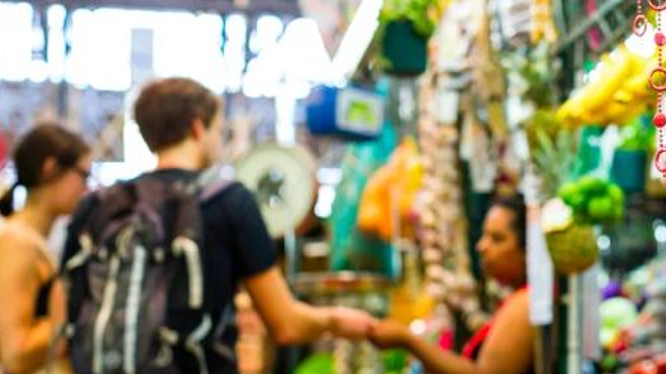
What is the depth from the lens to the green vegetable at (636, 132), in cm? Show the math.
Edges: (618, 132), (655, 132)
True span across the view ≈ 15.1 cm
Span in the image = 655 − 618 = 37 px
Focal length ≈ 1280 px
Distance = focal length × true span ÷ span in the image = 1280 × 15.1 ÷ 37 = 522.4 cm
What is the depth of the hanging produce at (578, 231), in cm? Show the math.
Edges: (584, 176), (583, 271)
True span across the view ≈ 29.7 cm
Span in the image = √((584 − 583)² + (271 − 176)²) = 95 px
Distance = focal length × true span ÷ span in the image = 1280 × 29.7 ÷ 95 = 400.2 cm
